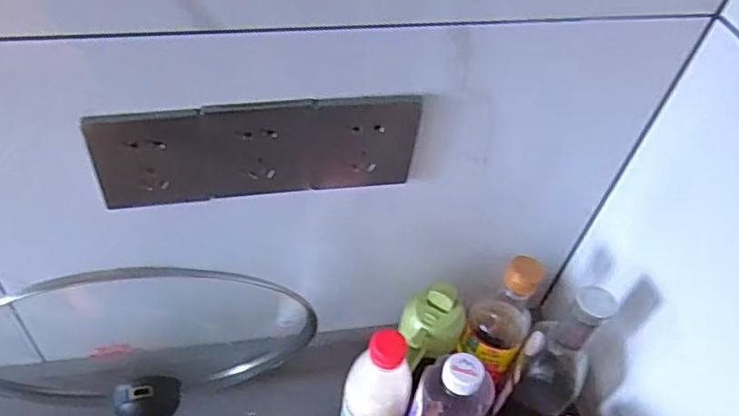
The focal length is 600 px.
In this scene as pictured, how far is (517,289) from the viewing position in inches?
22.92

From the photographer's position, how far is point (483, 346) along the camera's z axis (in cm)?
63.2

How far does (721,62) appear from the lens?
0.51 metres

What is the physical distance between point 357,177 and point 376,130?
0.168 feet

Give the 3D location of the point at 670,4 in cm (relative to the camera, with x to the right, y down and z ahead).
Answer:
(24.3, -16.3, 52.4)

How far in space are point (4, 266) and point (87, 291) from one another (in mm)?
78

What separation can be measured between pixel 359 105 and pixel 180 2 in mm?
205

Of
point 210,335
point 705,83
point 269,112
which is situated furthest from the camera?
point 210,335

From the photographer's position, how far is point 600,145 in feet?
2.34

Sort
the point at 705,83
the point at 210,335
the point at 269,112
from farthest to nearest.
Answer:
the point at 210,335 → the point at 705,83 → the point at 269,112

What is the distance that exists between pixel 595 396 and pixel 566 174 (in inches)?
10.05

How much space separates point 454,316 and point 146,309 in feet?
1.03

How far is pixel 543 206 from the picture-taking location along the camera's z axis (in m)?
0.74

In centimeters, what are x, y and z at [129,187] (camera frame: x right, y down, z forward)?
(-19.6, -1.7, 47.6)

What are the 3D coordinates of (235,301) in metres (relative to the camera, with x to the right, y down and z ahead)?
(-0.137, 0.096, 0.600)

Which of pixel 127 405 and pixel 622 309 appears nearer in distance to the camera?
pixel 127 405

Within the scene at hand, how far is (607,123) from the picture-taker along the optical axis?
2.326ft

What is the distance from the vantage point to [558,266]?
0.73 m

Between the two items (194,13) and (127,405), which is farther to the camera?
(194,13)

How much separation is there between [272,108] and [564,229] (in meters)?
0.42

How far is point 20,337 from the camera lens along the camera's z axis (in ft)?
1.92

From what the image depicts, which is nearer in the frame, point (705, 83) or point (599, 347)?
point (705, 83)

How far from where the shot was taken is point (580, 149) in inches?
28.60
